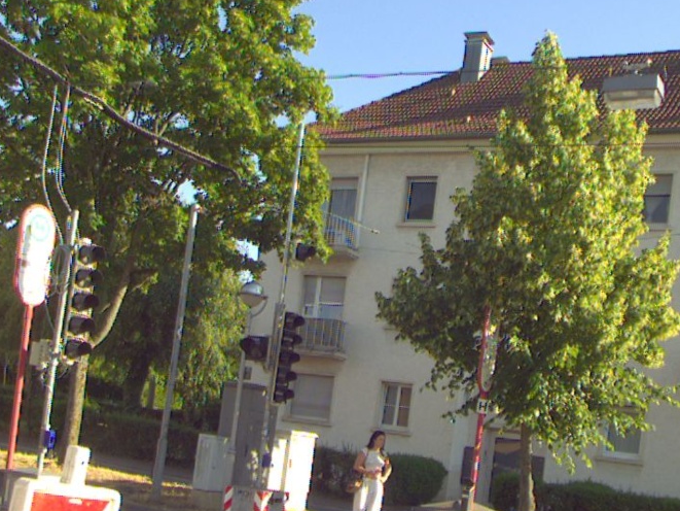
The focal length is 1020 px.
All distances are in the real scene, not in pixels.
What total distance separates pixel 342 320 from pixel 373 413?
287 cm

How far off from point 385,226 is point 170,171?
1152cm

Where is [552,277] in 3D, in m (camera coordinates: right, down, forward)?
(2.91, 0.31, 14.17)

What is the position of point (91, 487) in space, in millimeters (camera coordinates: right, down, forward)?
(-4355, 3878, 17247)

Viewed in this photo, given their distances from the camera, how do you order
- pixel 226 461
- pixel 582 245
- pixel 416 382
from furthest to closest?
pixel 416 382 > pixel 226 461 > pixel 582 245

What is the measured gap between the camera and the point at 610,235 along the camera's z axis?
1384 centimetres

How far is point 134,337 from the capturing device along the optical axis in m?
40.1

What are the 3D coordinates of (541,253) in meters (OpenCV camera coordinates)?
(2.84, 0.00, 14.61)

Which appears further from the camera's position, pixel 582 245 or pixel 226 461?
pixel 226 461

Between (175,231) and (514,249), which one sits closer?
(514,249)

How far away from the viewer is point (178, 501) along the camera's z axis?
1666 cm

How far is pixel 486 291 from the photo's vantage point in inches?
599

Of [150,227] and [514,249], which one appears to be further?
[150,227]

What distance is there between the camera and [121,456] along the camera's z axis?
92.3 ft

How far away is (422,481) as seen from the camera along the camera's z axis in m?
25.7

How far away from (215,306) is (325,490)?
63.7 ft

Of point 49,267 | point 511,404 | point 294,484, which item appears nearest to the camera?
point 49,267

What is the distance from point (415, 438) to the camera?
2840 cm

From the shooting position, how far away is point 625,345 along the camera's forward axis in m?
14.5

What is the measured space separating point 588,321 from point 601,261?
1.07m

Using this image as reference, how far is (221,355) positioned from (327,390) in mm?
13712

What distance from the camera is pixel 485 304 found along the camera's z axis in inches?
606

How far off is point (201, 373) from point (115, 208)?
76.1 feet
